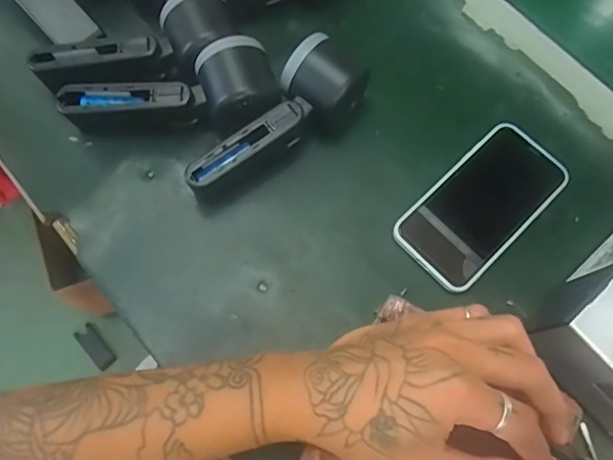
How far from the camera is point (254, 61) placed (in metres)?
0.392

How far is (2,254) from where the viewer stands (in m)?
1.120

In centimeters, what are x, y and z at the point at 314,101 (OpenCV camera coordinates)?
(0.6, -10.1, 39.8)

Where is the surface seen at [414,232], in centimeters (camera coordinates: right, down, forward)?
(8.4, 0.2, 39.3)

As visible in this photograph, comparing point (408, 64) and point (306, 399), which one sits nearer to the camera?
point (306, 399)

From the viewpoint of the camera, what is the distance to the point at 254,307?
38.3cm

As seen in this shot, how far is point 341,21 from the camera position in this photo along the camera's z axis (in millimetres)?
467

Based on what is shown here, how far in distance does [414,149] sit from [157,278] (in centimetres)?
23.4

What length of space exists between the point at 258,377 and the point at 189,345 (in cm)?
9.7

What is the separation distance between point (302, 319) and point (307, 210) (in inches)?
3.47

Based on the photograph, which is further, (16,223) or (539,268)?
(16,223)

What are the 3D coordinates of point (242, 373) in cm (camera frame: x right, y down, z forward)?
(-3.7, 8.4, 29.6)

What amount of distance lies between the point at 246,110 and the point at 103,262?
15.8 centimetres

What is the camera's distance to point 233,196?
1.336ft

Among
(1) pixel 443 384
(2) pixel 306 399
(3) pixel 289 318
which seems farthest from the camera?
(3) pixel 289 318

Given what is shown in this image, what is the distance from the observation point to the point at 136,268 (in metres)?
0.385

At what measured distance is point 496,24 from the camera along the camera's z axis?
0.462m

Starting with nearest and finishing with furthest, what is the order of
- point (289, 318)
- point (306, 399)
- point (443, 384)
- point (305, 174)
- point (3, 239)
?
point (443, 384)
point (306, 399)
point (289, 318)
point (305, 174)
point (3, 239)

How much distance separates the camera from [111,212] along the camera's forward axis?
40.0cm

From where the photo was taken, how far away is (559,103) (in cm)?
43.8

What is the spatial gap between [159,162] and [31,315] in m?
0.890

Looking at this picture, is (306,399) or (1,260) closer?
(306,399)

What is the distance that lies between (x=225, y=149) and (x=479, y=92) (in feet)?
0.760
